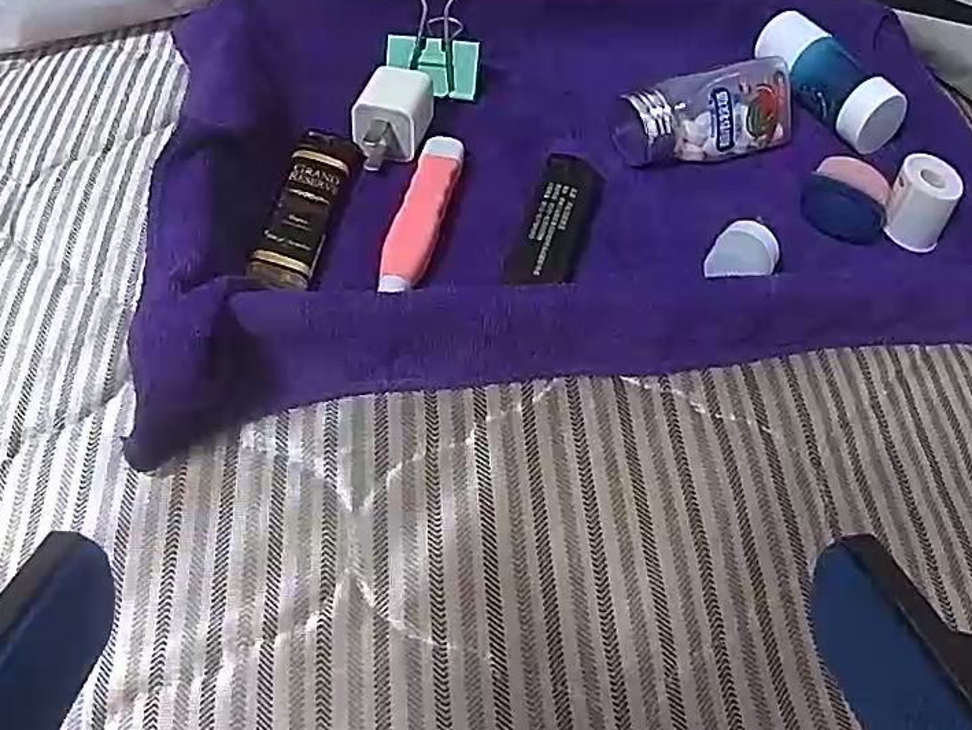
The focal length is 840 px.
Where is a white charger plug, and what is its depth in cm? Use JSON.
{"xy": [391, 113], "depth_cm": 32.3}
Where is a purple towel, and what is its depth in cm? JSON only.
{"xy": [614, 330], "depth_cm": 26.2}
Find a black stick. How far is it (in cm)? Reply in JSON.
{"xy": [553, 220], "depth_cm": 30.5}
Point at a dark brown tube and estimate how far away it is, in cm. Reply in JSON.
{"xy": [302, 209], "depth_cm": 30.5}
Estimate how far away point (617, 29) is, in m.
0.399
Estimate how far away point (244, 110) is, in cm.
31.4
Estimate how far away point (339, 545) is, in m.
0.238
